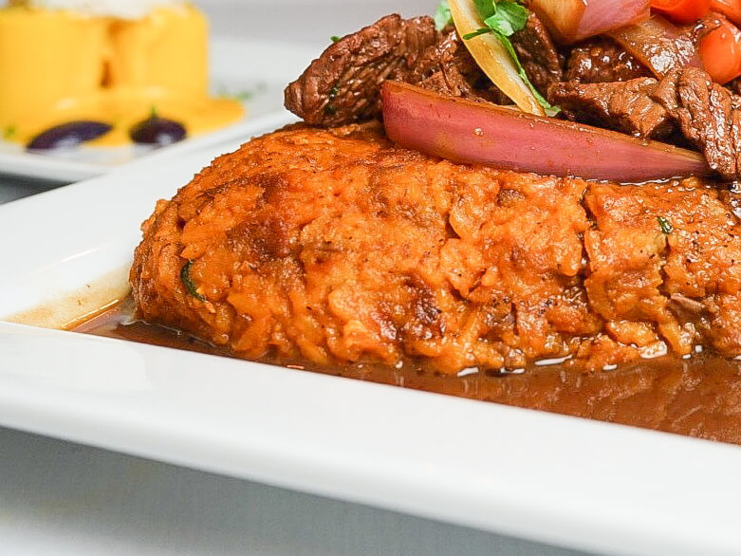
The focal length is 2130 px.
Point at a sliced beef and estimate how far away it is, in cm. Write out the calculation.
Location: (359, 71)
Endpoints: (295, 113), (431, 21)
Size in the image = sqrt((431 - 295)^2 + (113 - 21)^2) = 164 px
Physical size ≈ 3.6 cm
Distance = focal length * physical size / size in the image = 2130 * 3.6 / 164 = 46.8 cm
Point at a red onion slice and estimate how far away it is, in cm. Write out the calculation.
Location: (525, 140)
Endpoints: (383, 113), (709, 173)
Size in the image = sqrt((709 - 383)^2 + (173 - 113)^2) = 331 px
Physical size ≈ 6.9 cm
Distance = focal length * physical size / size in the image = 2130 * 6.9 / 331 = 44.4 cm
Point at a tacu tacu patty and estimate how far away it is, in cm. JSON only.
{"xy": [601, 253], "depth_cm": 42.7}
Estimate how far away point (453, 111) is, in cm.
44.6
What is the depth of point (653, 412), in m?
0.40
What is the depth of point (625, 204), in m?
0.43
